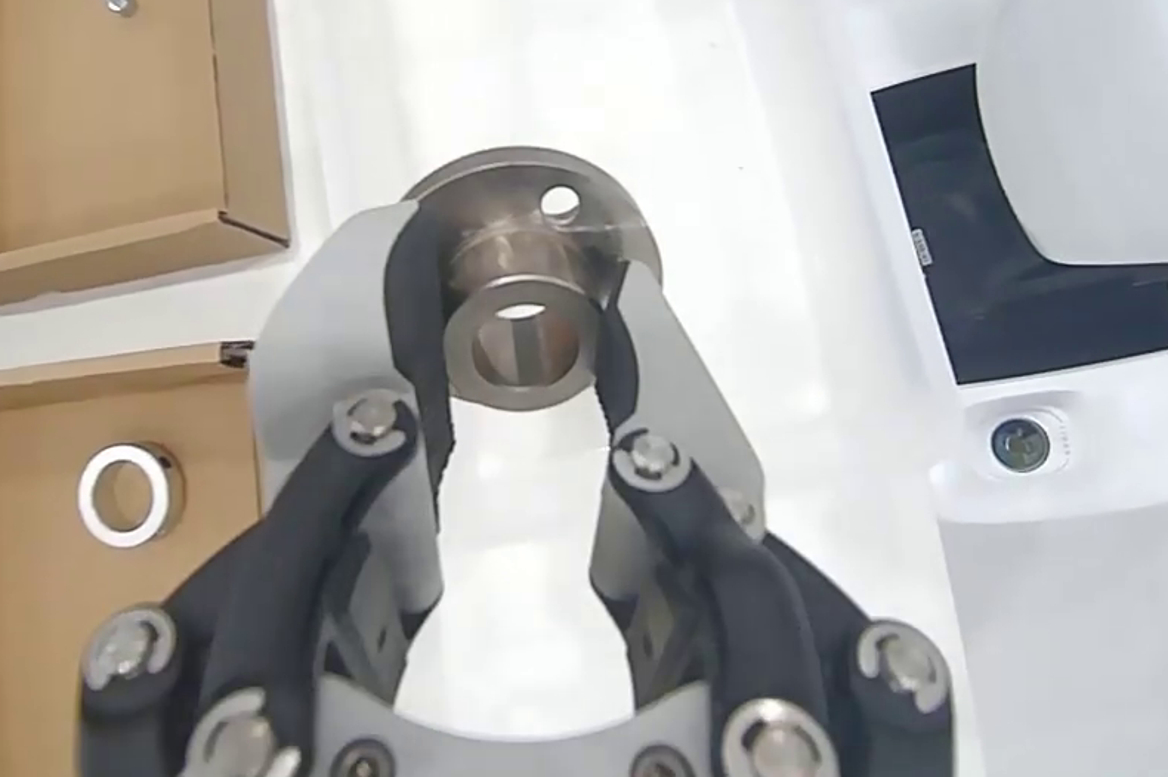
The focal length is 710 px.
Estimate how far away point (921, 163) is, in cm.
73.5
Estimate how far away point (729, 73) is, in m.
0.34
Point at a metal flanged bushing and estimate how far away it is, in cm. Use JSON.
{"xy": [537, 232], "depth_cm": 13.3}
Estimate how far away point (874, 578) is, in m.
0.31
